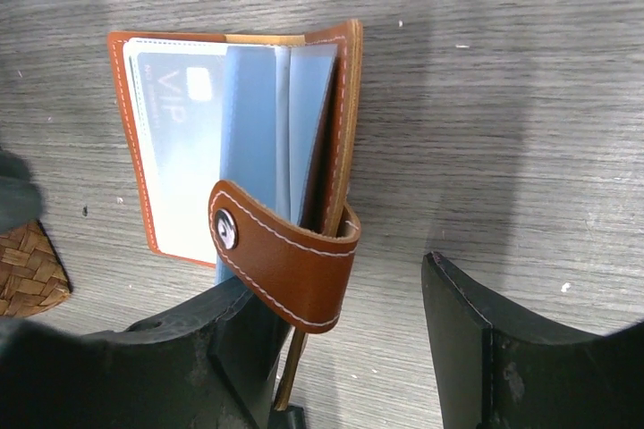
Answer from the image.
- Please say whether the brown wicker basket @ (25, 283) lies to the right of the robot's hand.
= no
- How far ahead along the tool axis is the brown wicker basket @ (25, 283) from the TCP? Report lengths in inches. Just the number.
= 1.0
